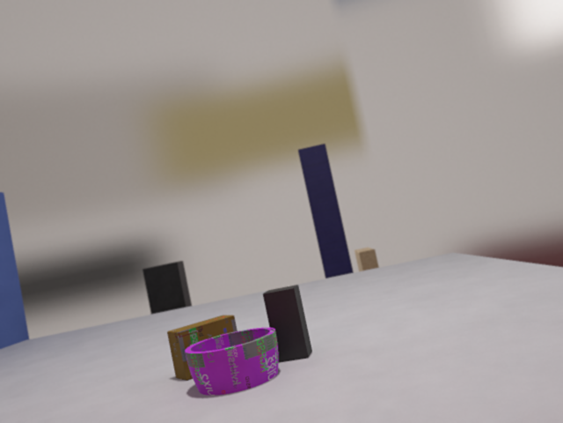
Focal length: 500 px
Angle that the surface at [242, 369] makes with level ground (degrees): 81 degrees
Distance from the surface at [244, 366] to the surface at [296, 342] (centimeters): 7 centimeters
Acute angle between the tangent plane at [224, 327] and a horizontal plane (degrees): 90 degrees
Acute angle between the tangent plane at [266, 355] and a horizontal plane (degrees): 84 degrees
